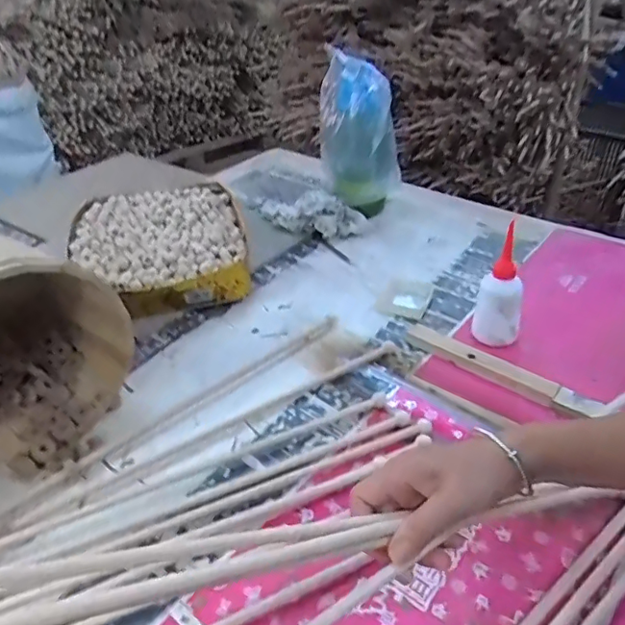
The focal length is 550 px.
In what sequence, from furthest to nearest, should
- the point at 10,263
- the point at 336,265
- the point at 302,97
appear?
1. the point at 302,97
2. the point at 336,265
3. the point at 10,263

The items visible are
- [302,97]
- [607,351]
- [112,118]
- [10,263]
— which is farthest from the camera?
[112,118]

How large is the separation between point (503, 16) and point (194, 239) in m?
1.120

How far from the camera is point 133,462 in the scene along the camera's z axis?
62.4cm

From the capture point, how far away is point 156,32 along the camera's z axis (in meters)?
2.430

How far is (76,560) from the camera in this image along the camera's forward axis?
522mm

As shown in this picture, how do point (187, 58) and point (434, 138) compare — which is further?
point (187, 58)

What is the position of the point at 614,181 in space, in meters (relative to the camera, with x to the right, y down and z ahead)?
(0.828, -0.360, 1.500)

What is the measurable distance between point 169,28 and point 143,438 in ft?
7.648

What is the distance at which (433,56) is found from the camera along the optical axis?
1494 millimetres

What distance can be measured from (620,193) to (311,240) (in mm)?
1029

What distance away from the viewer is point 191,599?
0.491 meters

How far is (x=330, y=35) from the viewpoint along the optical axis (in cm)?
159.0

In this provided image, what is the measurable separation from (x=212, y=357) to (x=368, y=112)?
0.478 metres

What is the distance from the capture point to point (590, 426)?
1.332 feet

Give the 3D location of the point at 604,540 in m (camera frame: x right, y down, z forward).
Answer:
(0.271, 0.212, 0.508)

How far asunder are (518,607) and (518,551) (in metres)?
0.054

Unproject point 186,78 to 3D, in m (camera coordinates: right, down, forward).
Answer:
(-0.596, -1.103, 2.579)

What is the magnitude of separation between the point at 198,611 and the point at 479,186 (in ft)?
4.305

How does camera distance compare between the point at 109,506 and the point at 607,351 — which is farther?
the point at 607,351

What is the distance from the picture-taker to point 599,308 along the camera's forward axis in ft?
2.675

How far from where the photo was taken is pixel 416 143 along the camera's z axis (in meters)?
1.518

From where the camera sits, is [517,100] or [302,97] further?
[302,97]
